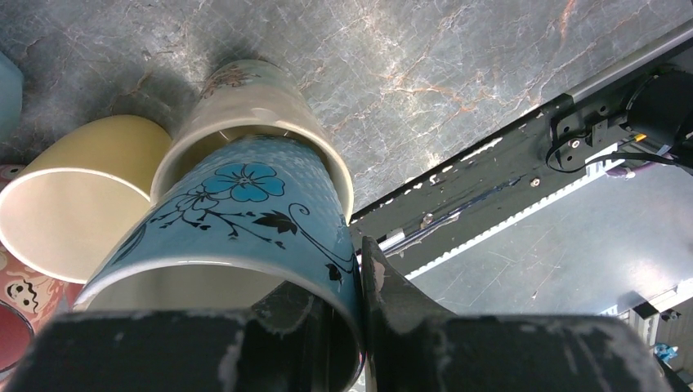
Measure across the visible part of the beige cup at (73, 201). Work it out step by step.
Actual span ≈ 11.0 cm
Edge pixels: (22, 261), (144, 119)
Span in pixels = sqrt((144 - 22)^2 + (261 - 119)^2) = 187 px
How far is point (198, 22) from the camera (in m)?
0.235
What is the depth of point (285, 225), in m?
0.100
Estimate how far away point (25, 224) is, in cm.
18.8
